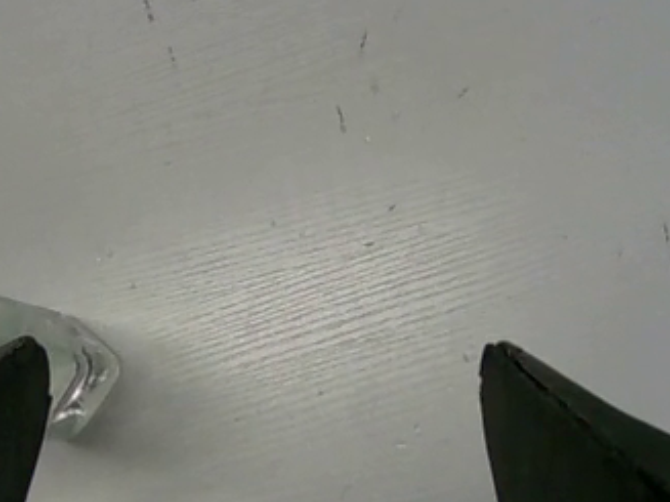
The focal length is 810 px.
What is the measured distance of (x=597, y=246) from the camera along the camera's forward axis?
0.391 metres

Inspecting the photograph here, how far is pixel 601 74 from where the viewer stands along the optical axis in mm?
408

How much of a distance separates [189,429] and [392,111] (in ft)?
0.632

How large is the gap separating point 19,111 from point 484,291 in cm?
27.8

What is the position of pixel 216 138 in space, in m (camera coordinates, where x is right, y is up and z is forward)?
(-0.064, 0.060, 0.431)

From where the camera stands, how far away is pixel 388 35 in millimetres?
429

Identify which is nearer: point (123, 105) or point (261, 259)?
point (261, 259)

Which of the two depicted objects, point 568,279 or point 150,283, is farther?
point 150,283

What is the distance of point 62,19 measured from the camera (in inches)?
18.13

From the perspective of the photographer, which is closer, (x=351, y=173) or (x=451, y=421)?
(x=451, y=421)

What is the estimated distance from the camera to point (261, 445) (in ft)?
1.290

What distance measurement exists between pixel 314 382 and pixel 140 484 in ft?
0.336

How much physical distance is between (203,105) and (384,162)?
4.11 inches

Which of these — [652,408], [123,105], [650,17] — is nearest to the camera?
[652,408]

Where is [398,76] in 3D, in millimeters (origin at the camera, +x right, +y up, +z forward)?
(33, 91, 423)

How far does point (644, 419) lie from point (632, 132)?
138 millimetres

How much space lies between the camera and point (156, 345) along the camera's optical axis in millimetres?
412

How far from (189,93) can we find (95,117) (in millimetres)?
56

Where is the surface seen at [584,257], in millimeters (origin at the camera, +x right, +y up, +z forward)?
(119, -3, 390)

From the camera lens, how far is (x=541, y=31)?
0.417m

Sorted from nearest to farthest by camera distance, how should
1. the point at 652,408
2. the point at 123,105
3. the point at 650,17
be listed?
the point at 652,408, the point at 650,17, the point at 123,105

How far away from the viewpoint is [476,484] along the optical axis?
1.231 feet

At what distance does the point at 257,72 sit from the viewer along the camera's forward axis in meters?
0.435
